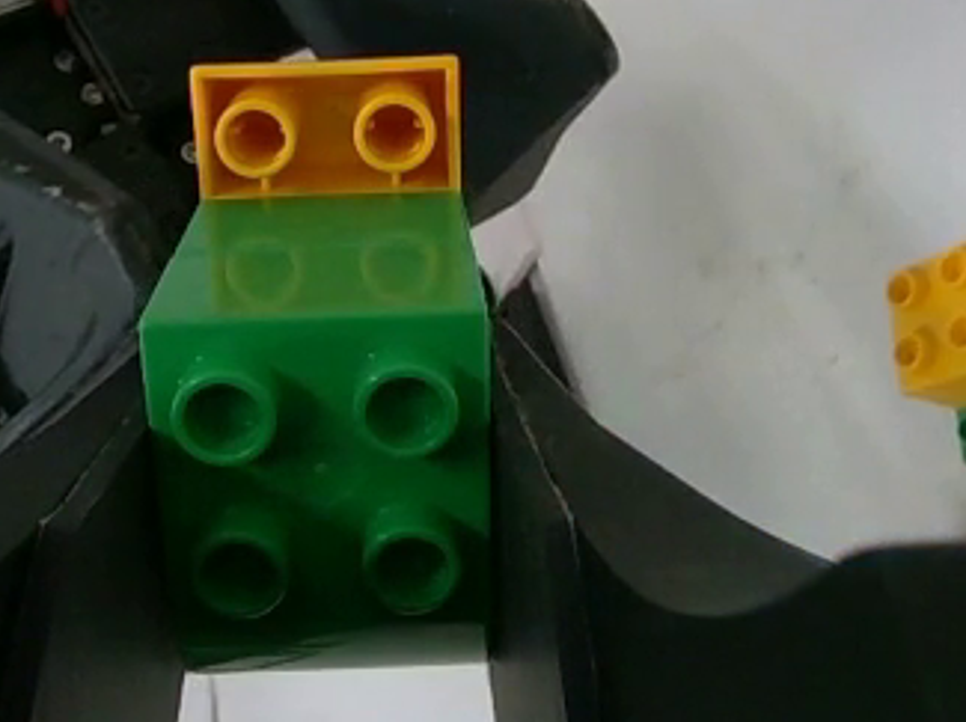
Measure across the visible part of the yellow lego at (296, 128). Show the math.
Physical size ≈ 3.1 cm
Edge pixels: (195, 132), (459, 122)
Size in the image = √((459 - 195)² + (132 - 122)²) = 264 px
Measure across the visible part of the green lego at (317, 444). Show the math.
Physical size ≈ 5.0 cm
Edge pixels: (311, 196), (324, 662)
Size in the image = √((324 - 311)² + (662 - 196)²) = 466 px
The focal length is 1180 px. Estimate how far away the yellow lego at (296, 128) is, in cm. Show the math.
Depth = focal length · physical size / size in the image = 1180 · 3.1 / 264 = 13.9 cm
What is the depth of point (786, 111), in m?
0.454
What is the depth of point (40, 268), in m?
0.155
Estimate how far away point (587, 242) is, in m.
0.566
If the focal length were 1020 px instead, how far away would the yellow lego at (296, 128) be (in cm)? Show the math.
Depth = focal length · physical size / size in the image = 1020 · 3.1 / 264 = 12.0 cm
